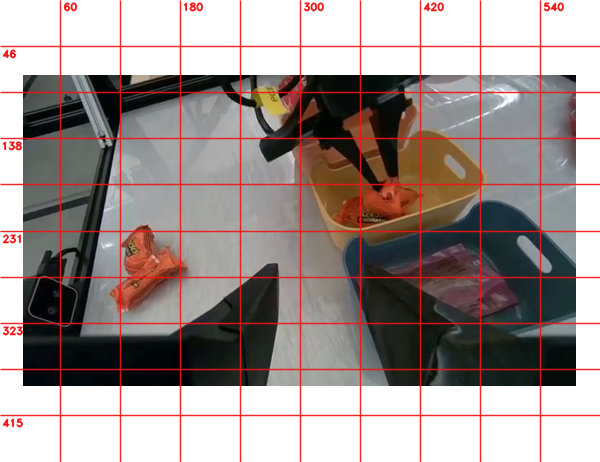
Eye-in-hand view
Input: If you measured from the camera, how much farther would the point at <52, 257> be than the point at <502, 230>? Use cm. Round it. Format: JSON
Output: {"result_cm": 5}
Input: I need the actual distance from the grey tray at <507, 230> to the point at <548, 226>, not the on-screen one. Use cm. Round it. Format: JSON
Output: {"result_cm": 9}
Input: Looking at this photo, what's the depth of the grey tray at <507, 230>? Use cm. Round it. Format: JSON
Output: {"result_cm": 24}
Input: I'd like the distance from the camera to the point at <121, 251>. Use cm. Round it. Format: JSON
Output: {"result_cm": 34}
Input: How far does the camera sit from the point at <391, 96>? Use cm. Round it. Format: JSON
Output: {"result_cm": 23}
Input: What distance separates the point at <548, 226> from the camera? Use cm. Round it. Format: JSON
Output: {"result_cm": 28}
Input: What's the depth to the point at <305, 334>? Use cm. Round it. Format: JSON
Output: {"result_cm": 25}
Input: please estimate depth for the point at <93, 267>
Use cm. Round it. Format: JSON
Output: {"result_cm": 33}
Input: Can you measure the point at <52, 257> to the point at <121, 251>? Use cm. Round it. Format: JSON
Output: {"result_cm": 6}
